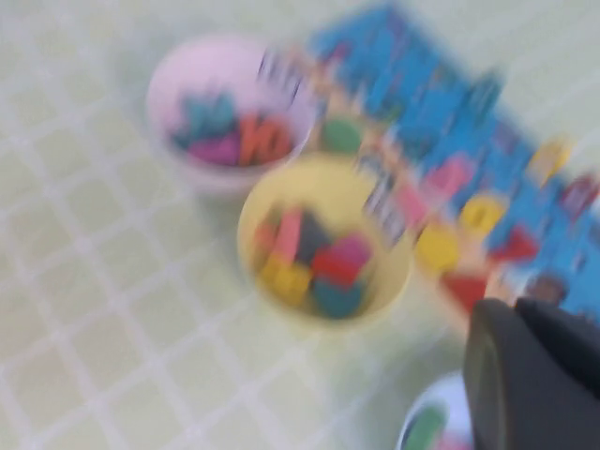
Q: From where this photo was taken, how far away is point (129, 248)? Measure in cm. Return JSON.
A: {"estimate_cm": 39.2}
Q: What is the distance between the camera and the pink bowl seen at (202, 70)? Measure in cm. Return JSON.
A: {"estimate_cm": 44.9}
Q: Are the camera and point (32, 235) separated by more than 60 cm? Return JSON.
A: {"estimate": false}
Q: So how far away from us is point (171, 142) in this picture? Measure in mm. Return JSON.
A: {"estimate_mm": 420}
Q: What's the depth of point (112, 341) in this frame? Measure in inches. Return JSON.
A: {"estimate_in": 14.2}
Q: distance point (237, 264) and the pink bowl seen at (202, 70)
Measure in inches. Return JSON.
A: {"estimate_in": 6.4}
